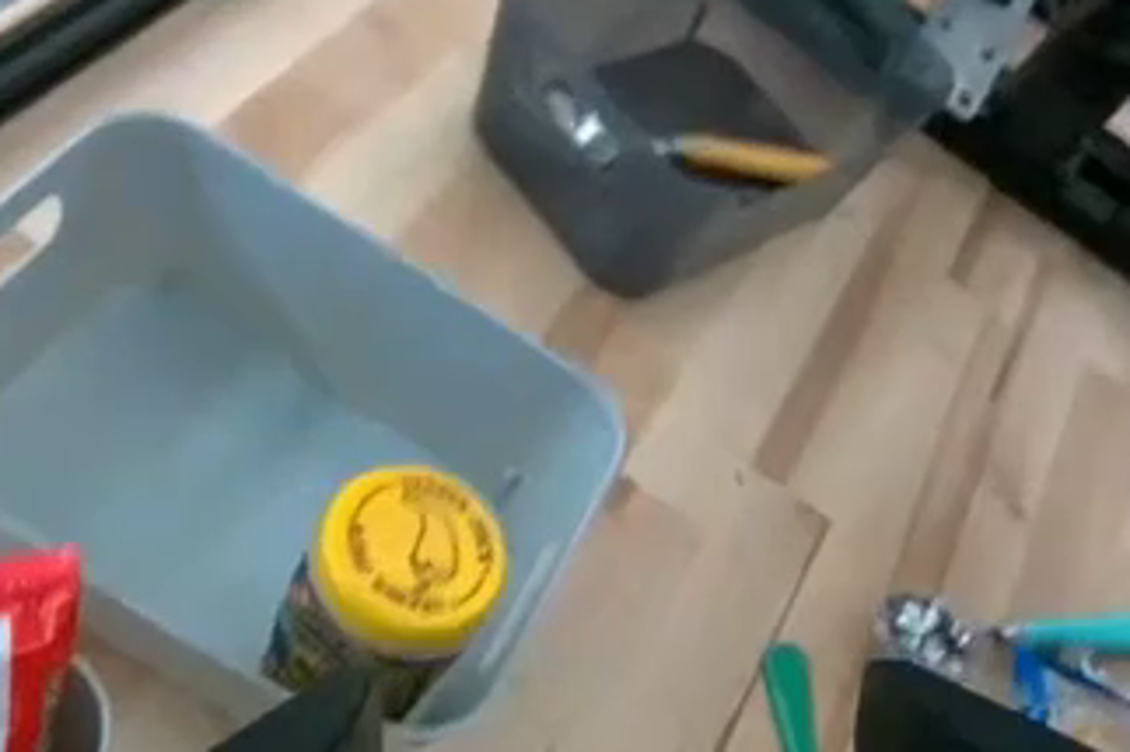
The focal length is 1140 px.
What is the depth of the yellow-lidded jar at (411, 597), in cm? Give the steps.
Physical span: about 4.6 cm
Endpoints: (309, 555), (481, 626)
Span in the image = sqrt((481 - 309)^2 + (626 - 555)^2) = 186 px
Depth = focal length * physical span / span in the image = 1140 * 4.6 / 186 = 28.2 cm
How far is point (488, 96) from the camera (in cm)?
49.5
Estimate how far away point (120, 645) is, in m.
0.347
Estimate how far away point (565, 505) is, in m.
0.362
